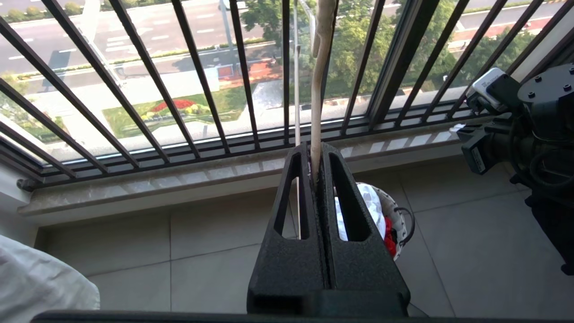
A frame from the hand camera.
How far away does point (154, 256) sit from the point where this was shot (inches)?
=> 46.5
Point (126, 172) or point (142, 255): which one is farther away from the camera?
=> point (142, 255)
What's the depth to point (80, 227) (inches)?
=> 47.5
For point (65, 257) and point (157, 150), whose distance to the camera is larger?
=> point (65, 257)
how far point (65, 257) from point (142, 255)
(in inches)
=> 12.1
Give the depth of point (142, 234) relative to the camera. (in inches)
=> 47.6
